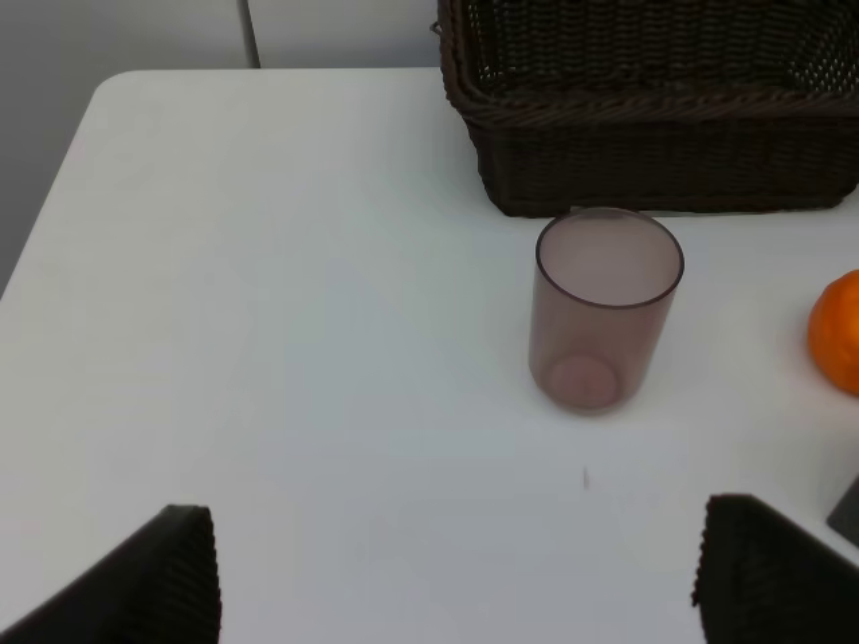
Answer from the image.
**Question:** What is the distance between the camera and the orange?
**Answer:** 0.434 m

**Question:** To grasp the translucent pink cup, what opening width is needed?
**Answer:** 0.063 m

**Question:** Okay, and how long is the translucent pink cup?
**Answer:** 0.106 m

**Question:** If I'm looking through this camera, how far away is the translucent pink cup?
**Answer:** 0.406 m

